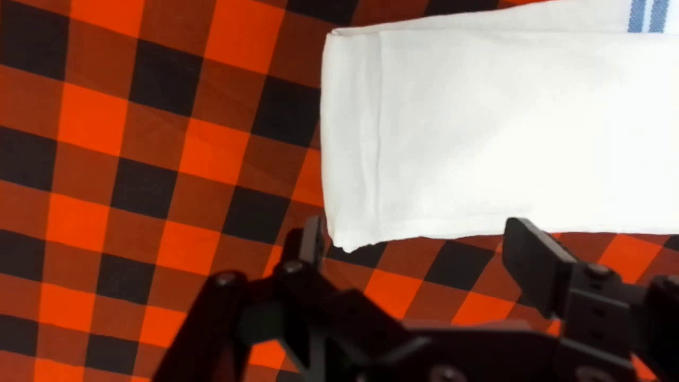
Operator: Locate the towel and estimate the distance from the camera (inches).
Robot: [477, 122], 10.2 in
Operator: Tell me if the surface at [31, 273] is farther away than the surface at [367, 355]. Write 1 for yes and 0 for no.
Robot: 1
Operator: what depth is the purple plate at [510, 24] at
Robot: Not in frame.
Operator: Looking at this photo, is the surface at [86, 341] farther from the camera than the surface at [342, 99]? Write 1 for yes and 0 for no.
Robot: 1
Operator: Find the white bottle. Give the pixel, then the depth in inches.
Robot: No white bottle in view.
